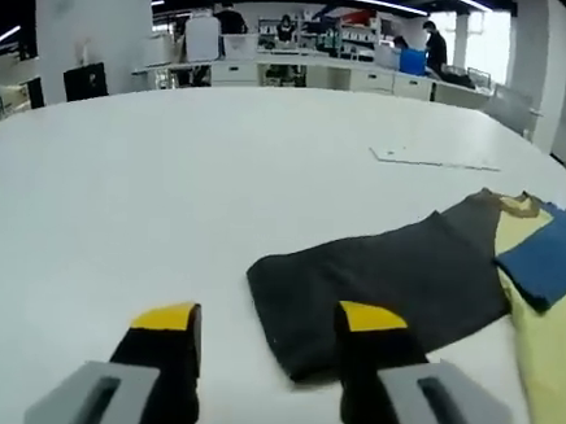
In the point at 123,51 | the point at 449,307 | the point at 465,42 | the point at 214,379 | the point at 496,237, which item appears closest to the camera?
the point at 214,379

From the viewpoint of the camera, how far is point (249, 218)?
27.6 cm

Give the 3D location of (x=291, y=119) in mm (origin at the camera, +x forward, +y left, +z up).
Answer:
(568, -20, 198)

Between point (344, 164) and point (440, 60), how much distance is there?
4.29 m

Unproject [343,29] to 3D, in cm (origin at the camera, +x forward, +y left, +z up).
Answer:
(480.6, -136.1, 386.2)

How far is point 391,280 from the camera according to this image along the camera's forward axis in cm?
20.7

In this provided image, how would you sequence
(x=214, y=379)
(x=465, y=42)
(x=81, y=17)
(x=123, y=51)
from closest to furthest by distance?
(x=214, y=379) → (x=81, y=17) → (x=123, y=51) → (x=465, y=42)

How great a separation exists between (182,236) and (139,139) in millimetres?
319

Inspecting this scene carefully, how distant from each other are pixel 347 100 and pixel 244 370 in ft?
2.63

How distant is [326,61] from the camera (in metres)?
2.27

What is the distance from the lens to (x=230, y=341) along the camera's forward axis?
0.536ft

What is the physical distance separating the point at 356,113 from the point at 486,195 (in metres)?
0.42

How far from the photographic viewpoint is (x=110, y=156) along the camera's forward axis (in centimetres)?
39.2

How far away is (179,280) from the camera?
202 millimetres

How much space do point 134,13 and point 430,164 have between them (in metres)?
3.07

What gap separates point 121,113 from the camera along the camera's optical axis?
0.63 metres

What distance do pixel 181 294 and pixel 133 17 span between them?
3.08 m

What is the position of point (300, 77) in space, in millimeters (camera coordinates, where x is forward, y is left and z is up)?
(4365, -332, 2341)

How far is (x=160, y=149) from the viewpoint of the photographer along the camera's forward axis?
1.362 feet

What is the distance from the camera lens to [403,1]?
461.4cm

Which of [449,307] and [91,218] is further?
[91,218]

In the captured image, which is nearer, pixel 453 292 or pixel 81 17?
pixel 453 292

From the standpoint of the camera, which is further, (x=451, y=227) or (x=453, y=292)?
(x=451, y=227)
